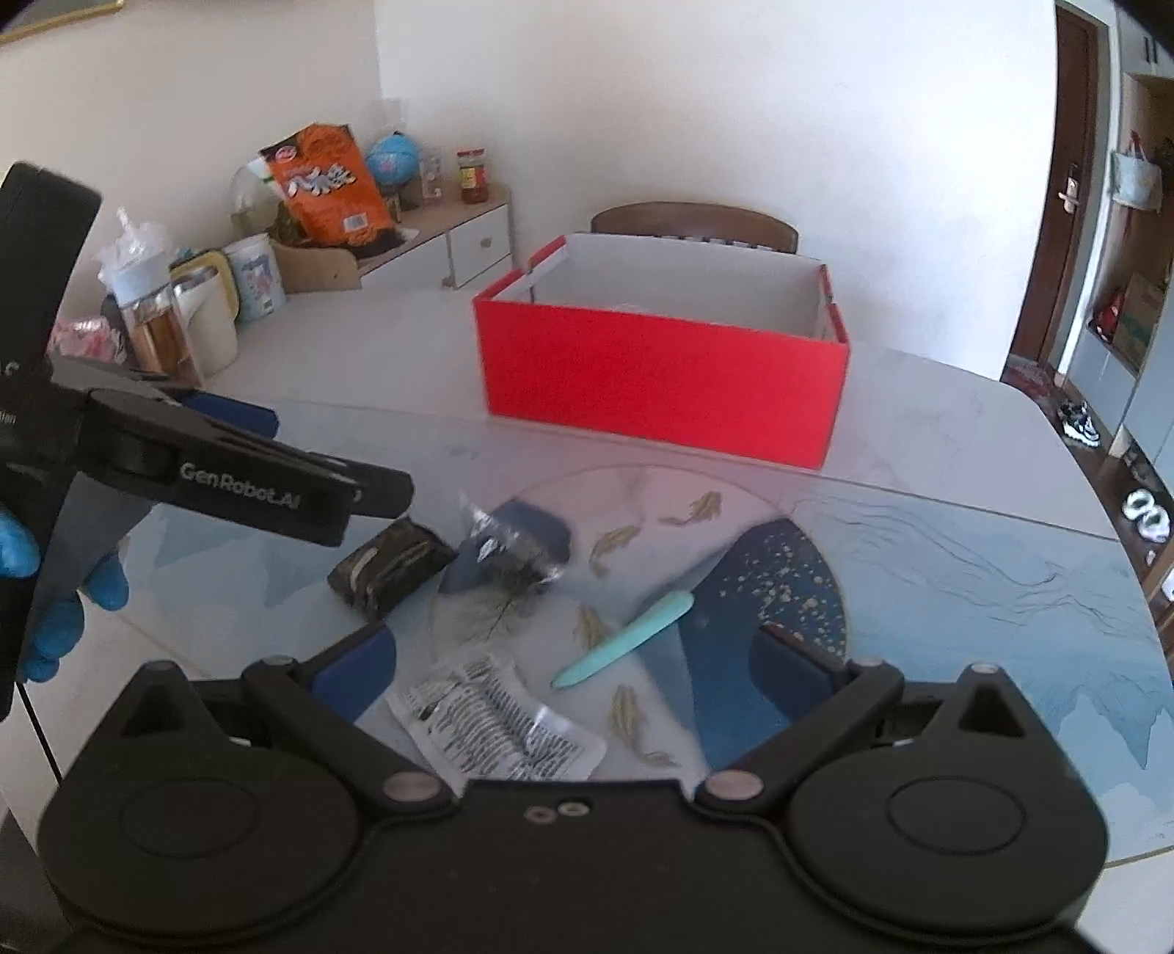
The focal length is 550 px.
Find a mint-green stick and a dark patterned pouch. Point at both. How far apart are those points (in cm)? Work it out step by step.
Mint-green stick: pixel (624, 650), depth ≈ 28.5 cm
Dark patterned pouch: pixel (389, 566), depth ≈ 29.8 cm
Gap in the image plane ≈ 13.8 cm
Depth gap = 29.8 - 28.5 = 1.3 cm
Total distance = √(gap in the image plane² + depth gap²) = √(13.8² + 1.3²) = 13.9 cm
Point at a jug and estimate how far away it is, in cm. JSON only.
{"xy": [199, 323], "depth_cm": 54.4}
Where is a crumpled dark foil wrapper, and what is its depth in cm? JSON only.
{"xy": [507, 551], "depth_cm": 29.5}
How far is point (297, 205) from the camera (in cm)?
74.4
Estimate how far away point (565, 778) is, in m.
0.228
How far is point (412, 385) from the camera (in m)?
0.519
